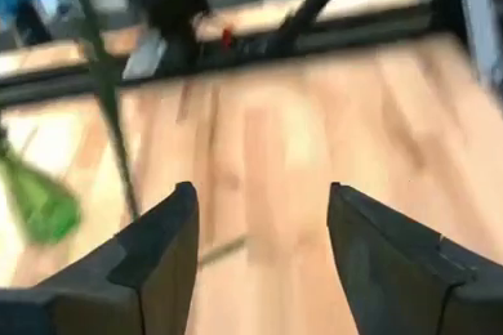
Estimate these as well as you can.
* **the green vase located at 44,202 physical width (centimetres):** 5
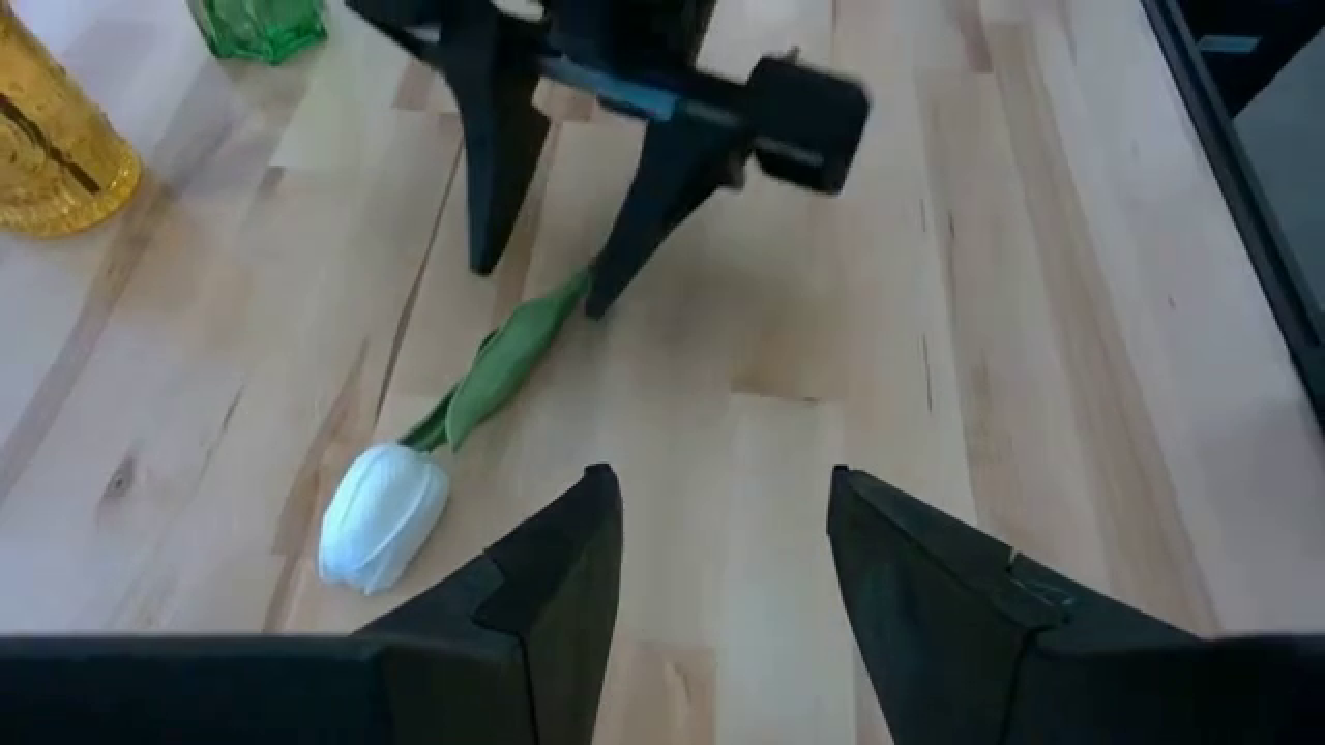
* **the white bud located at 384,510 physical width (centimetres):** 3
